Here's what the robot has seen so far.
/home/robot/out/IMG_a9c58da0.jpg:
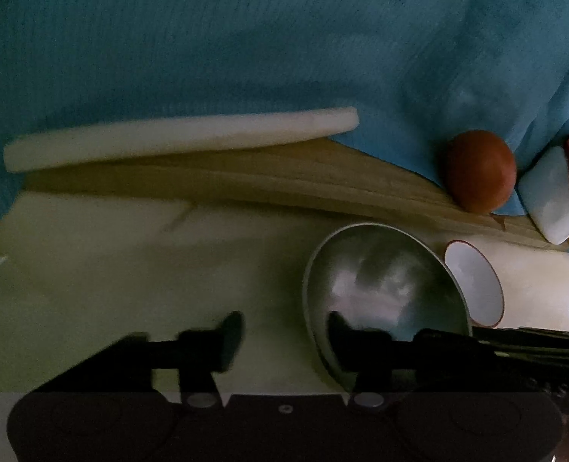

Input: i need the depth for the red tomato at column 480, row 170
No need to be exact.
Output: 19 centimeters
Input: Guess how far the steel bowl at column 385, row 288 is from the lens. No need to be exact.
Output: 19 centimeters
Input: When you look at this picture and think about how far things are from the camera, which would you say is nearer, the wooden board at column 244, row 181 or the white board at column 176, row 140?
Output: the white board
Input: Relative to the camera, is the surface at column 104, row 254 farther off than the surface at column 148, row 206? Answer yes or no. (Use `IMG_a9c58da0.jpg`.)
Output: no
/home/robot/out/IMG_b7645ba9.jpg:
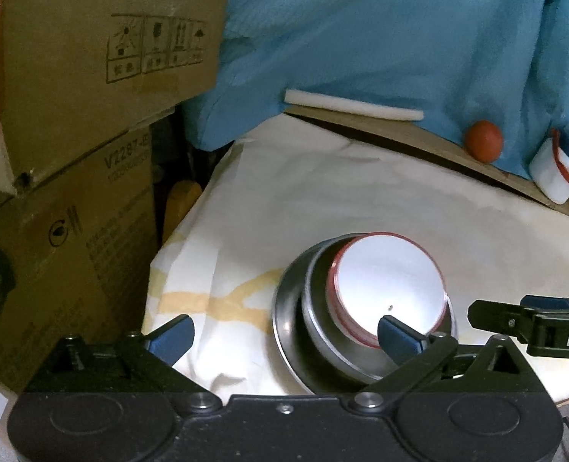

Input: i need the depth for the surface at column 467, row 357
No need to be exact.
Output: 8 centimeters
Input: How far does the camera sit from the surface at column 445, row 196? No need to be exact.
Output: 43 centimeters
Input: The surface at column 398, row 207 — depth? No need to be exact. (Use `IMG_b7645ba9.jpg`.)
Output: 39 centimeters
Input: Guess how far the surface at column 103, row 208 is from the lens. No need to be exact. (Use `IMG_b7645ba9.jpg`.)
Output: 16 centimeters
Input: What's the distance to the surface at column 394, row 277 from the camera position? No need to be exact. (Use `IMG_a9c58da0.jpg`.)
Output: 19 centimeters
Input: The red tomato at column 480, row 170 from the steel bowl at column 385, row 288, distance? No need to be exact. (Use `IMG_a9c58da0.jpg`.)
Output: 13 centimeters
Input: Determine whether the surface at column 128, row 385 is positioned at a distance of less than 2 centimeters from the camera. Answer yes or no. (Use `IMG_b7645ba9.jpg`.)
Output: no
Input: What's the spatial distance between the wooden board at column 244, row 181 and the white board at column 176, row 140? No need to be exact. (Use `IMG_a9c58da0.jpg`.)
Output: 5 centimeters
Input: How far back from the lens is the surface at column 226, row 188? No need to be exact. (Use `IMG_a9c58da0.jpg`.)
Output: 17 centimeters
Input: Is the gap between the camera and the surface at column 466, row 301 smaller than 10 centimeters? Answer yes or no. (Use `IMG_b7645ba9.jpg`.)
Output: no
